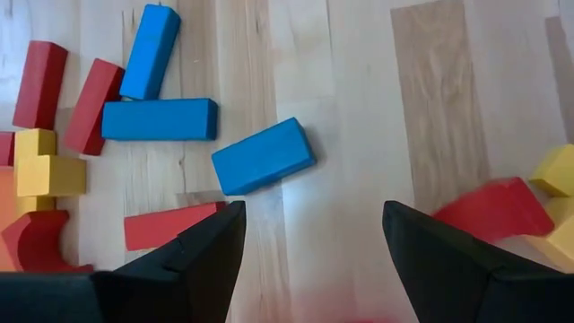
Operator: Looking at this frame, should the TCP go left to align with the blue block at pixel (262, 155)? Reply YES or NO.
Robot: YES
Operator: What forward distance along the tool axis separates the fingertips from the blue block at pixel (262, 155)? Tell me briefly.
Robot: I'd say 7.5 cm.
